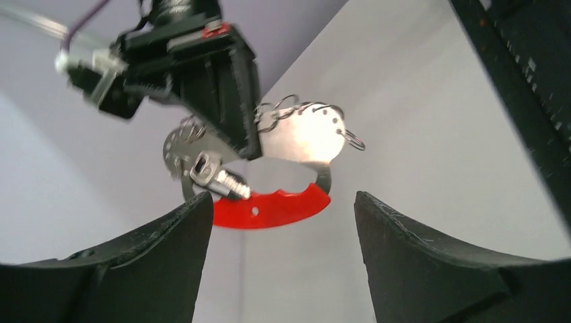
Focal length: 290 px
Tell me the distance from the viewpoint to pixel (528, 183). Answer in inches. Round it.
12
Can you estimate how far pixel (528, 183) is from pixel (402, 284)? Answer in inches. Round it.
13
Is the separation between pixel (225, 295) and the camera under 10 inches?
no
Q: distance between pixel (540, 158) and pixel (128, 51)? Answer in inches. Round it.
16
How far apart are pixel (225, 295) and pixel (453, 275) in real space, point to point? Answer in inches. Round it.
31
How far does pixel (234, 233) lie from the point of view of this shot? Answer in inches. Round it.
33
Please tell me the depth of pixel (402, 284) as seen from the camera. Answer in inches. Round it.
3
